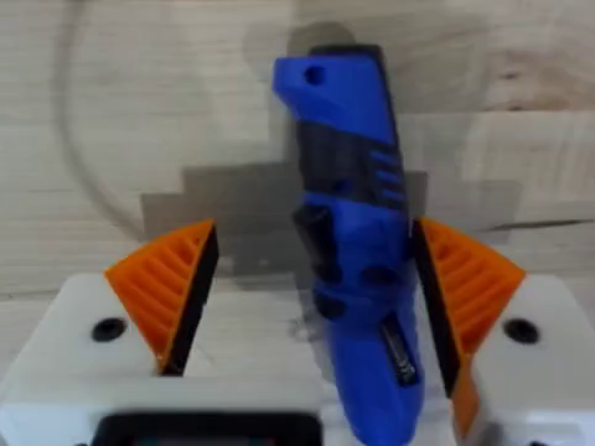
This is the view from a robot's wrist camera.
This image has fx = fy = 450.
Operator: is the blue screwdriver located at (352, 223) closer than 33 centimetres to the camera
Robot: yes
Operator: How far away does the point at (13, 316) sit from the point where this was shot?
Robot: Its depth is about 23.5 centimetres.
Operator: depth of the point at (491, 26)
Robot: 18.6 centimetres or so.
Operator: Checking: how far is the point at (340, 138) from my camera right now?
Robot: Estimated at 17.7 centimetres.
